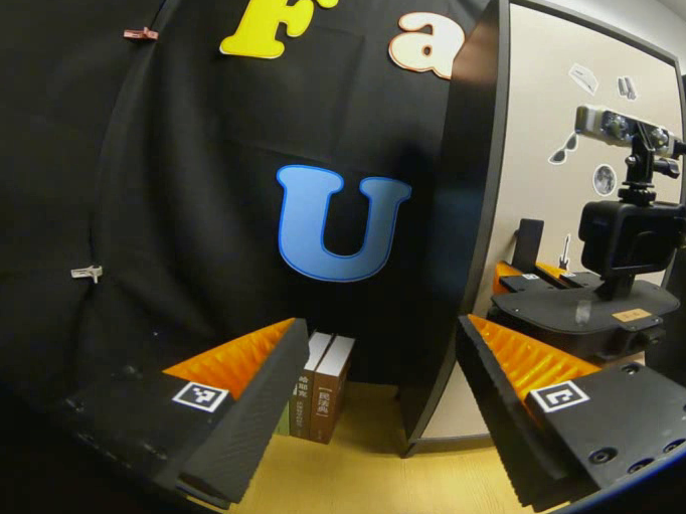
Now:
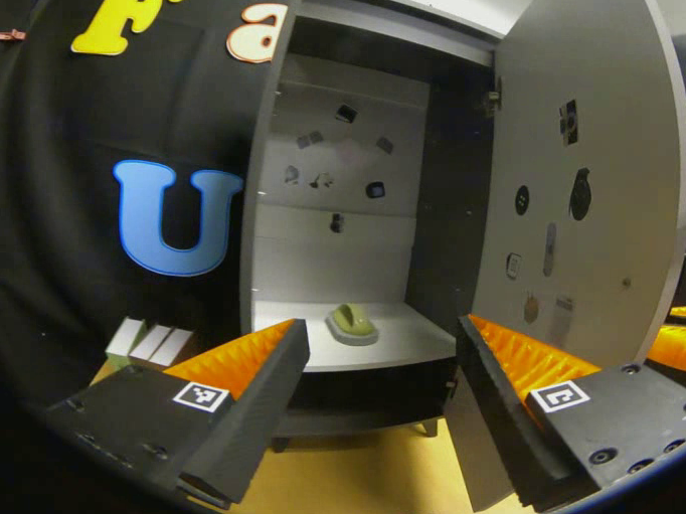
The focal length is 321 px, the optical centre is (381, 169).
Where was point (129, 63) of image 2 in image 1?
[286, 67]
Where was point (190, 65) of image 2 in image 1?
[354, 72]
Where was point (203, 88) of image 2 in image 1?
[370, 94]
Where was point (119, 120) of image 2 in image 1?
[280, 124]
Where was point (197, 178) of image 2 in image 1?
[366, 185]
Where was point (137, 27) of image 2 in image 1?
[292, 31]
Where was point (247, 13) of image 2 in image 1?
[404, 21]
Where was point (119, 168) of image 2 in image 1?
[283, 173]
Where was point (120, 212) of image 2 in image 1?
[281, 217]
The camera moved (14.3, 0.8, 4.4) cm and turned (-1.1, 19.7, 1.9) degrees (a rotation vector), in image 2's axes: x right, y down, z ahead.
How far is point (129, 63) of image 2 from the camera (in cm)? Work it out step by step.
In image 1: (286, 67)
Lens distortion: too large to triangulate
Depth ~ 58.6 cm
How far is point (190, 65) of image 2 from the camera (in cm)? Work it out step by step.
In image 1: (354, 72)
Lens distortion: too large to triangulate
Depth ~ 68.0 cm
